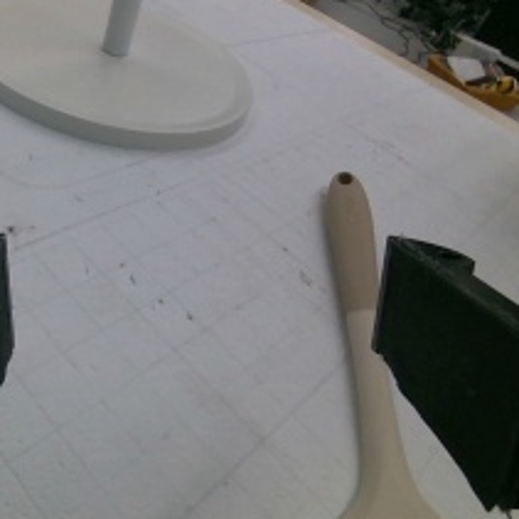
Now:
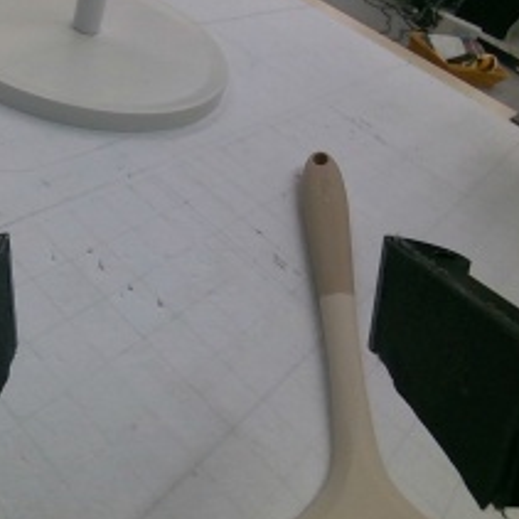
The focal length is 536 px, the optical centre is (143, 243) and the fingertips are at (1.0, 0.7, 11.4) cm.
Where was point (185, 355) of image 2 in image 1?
[215, 368]
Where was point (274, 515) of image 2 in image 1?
out of view
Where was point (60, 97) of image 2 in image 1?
[91, 116]
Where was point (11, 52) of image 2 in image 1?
[43, 73]
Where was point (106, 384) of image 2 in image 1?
[139, 394]
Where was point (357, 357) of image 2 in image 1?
[384, 373]
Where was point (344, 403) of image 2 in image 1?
[372, 418]
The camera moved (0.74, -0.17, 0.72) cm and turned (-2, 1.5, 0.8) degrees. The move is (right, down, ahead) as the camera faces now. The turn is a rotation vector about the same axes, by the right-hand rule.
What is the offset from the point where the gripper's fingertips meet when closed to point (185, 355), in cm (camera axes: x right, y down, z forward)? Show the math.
In image 1: (215, 368)
Lens distortion: small
Corrected for the turn = (215, 368) rotated by (2, -1.5, -0.8) degrees = (202, 347)
Disparity in x = 202 - 185 = 17 px
Pixels from centre = 202 - 143 = 59 px
Depth = (focal length × move right - pixels from centre × move ahead) / disparity = (536 × 0.74 - 59 × 0.72) / 17 = (396.64 - 42.48) / 17 = 354.16 / 17 = 20.8 cm
Right of the camera = (x - centre x) × depth / focal length = (185 - 143) × 20.8 / 536 = 1.6 cm
Down from the camera = (y - centre y) × depth / focal length = (355 - 243) × 20.8 / 536 = 4.3 cm
Offset = (right, down, depth) - fingertips = (1.6, 4.3, 20.8) - (1.0, 0.7, 11.4) = (0.6, 3.6, 9.4) cm
Between the fingers? no
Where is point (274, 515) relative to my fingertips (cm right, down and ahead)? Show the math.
In image 1: out of view, so can't triangulate
Estimated depth ≈ 17.7 cm
Right of the camera = (x - centre x) × depth / focal length = (274 - 143) × 17.7 / 536 = 4.3 cm
Down from the camera = (y - centre y) × depth / focal length = (515 - 243) × 17.7 / 536 = 9.0 cm
Offset = (right, down, depth) - fingertips = (4.3, 9.0, 17.7) - (1.0, 0.7, 11.4) = (3.3, 8.3, 6.3) cm
Between the fingers? no
